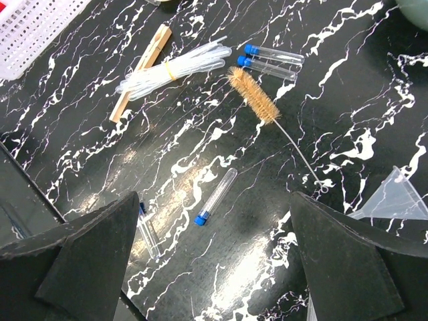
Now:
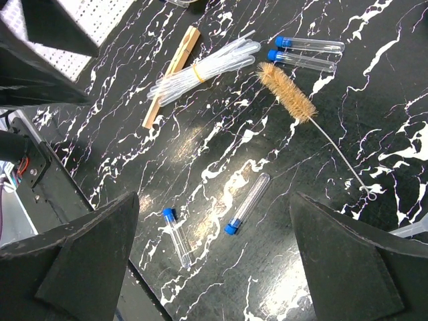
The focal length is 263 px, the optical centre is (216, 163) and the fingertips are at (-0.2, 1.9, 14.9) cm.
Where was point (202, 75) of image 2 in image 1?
[174, 73]
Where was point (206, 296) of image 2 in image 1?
[174, 285]
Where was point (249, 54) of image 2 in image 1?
[221, 58]
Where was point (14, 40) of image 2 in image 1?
out of view
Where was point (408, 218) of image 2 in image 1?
[352, 207]
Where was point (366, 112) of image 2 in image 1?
[321, 118]
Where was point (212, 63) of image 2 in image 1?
[184, 63]
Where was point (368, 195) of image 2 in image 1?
[321, 188]
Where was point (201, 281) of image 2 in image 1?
[170, 271]
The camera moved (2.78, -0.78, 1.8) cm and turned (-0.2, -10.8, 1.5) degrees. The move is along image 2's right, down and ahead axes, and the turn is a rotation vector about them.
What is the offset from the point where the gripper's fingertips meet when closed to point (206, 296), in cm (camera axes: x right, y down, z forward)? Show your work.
Match in image 1: (174, 285)
Lens distortion: small
Corrected for the turn = (174, 285) rotated by (0.2, 10.8, -1.5) degrees = (227, 283)
Parallax in x = 227 − 206 = 21 px
Pixels from centre = 227 − 216 = 11 px
Depth = (focal length × move right − pixels from centre × move ahead) / parallax = (263 × 2.78 − 11 × 1.8) / 21 = (731.14 − 19.8) / 21 = 711.34 / 21 = 33.9 cm
Right of the camera ≈ -1.3 cm
Down from the camera ≈ 17.3 cm
Offset = (right, down, depth) − fingertips = (-1.3, 17.3, 33.9) − (-0.2, 1.9, 14.9) = (-1.1, 15.4, 19.0) cm
Between the fingers? no
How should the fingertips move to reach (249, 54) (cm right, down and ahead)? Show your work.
Match in image 1: (221, 58)
Lens distortion: small, but the shift is too small to rely on once the turn is undone
Estimated depth ≈ 34.7 cm
Right of the camera = (x − centre x) × depth / focal length = (249 − 216) × 34.7 / 263 = 4.4 cm
Down from the camera = (y − centre y) × depth / focal length = (54 − 163) × 34.7 / 263 = -14.4 cm
Offset = (right, down, depth) − fingertips = (4.4, -14.4, 34.7) − (-0.2, 1.9, 14.9) = (4.6, -16.3, 19.8) cm
Between the fingers? no
